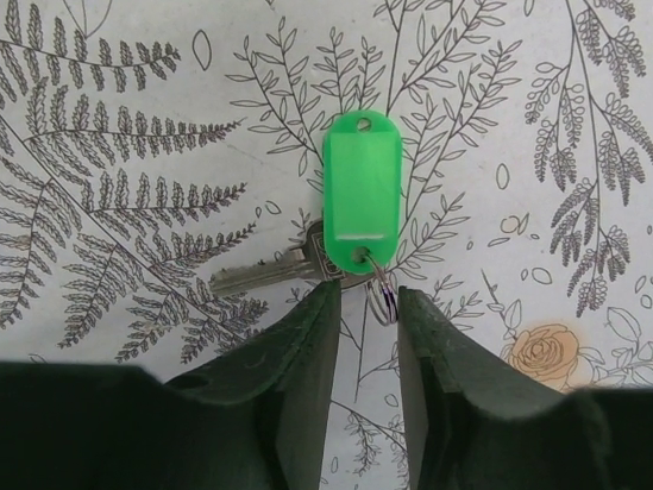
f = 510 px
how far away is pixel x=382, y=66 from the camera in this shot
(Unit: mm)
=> 133 mm
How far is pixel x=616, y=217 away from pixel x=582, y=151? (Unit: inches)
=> 1.1 in
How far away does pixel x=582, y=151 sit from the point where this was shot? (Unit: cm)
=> 14.4 cm
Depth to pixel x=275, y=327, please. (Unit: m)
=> 0.110 m
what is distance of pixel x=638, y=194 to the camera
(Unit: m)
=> 0.151 m
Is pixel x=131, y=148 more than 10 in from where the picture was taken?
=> no
